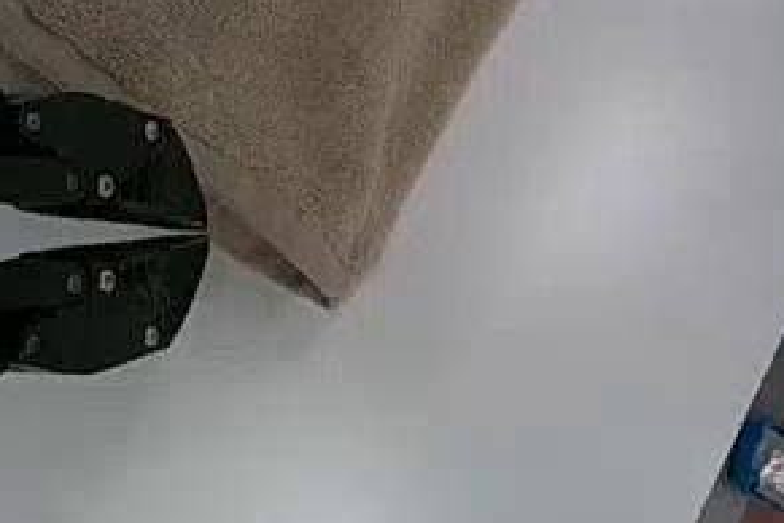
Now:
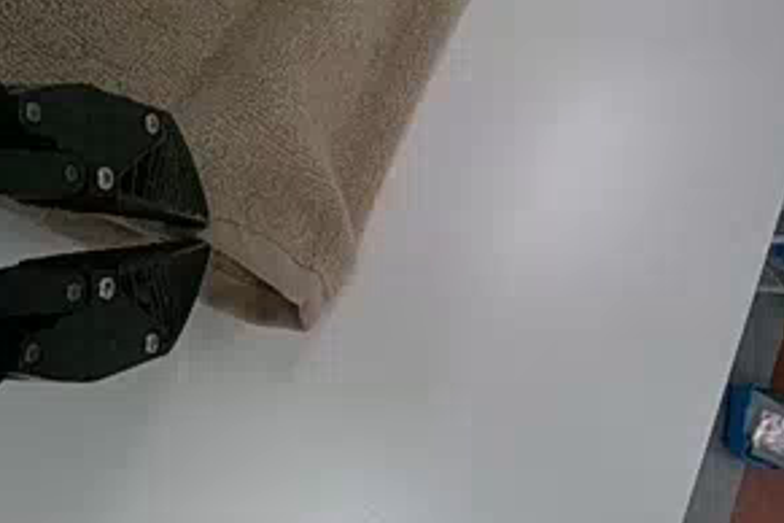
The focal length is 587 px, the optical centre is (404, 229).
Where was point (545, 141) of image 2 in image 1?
[580, 188]
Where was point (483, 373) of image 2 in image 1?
[490, 413]
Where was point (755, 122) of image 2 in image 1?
out of view
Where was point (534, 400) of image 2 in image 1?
[538, 443]
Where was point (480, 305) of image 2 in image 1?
[496, 347]
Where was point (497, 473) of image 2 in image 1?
[492, 511]
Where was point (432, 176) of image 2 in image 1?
[462, 216]
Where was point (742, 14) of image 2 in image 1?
out of view
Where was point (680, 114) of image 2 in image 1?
[722, 168]
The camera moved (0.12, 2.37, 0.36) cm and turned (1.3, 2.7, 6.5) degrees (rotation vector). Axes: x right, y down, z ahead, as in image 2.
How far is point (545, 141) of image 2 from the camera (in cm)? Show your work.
In image 1: (580, 188)
Lens distortion: small
With the camera's turn undone = (580, 188) rotated by (-1.3, -2.7, -6.5) degrees = (545, 184)
Disparity in y = 184 - 141 = 43 px
Pixels from centre = 184 - 229 = -45 px
Depth = (focal length · move down - pixels from centre · move ahead) / disparity = (587 · 2.37 - (-45) · 0.36) / 43 = (1391.19 - (-16.2)) / 43 = 1407.39 / 43 = 32.7 cm
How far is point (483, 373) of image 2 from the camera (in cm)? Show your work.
In image 1: (490, 413)
Lens distortion: small
With the camera's turn undone = (490, 413) rotated by (-1.3, -2.7, -6.5) degrees = (483, 417)
Disparity in y = 417 - 373 = 44 px
Pixels from centre = 417 - 229 = 188 px
Depth = (focal length · move down - pixels from centre · move ahead) / disparity = (587 · 2.37 - 188 · 0.36) / 44 = (1391.19 - 67.68) / 44 = 1323.51 / 44 = 30.1 cm
